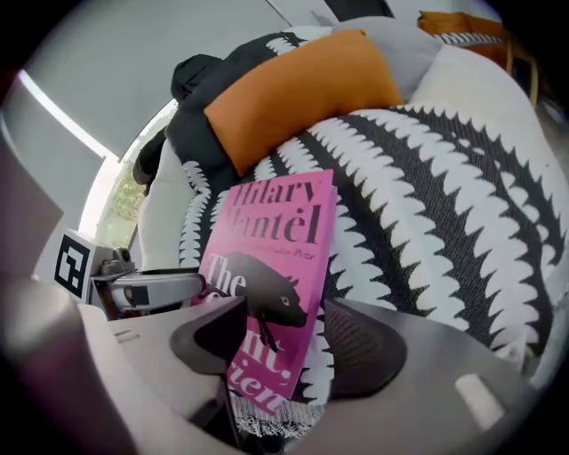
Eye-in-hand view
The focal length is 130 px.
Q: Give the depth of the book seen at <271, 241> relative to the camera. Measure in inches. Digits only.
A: 4.5
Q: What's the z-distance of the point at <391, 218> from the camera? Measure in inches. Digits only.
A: 3.6
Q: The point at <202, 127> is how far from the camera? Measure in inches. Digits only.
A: 9.9
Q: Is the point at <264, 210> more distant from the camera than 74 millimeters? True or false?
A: True.
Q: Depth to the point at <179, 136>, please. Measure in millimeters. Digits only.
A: 238
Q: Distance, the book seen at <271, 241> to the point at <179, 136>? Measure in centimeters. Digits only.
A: 36.4
